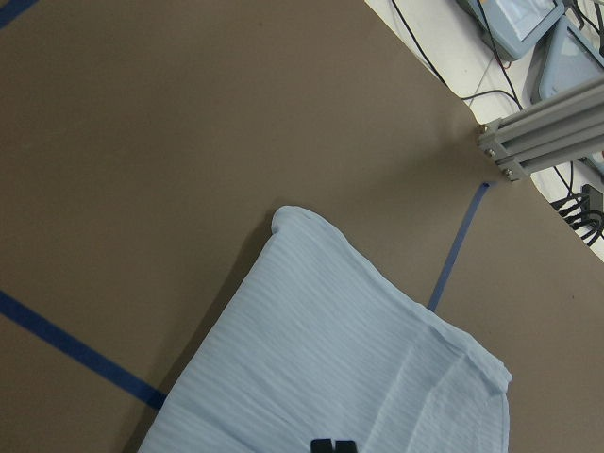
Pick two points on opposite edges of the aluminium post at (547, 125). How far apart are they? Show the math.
Real span ~ 6.5 cm
Opposite edges: (538, 103), (563, 162)
Span in the image = sqrt((563 - 538)**2 + (162 - 103)**2) = 64 px
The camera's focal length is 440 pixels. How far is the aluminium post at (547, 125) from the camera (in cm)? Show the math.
Distance from the camera = focal length * real span / span in the image = 440 * 6.5 / 64 = 44.7 cm
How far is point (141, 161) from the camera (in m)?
0.306
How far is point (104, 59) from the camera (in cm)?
30.7
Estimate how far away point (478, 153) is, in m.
0.483
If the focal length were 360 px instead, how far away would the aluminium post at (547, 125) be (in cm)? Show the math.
Distance from the camera = focal length * real span / span in the image = 360 * 6.5 / 64 = 36.6 cm
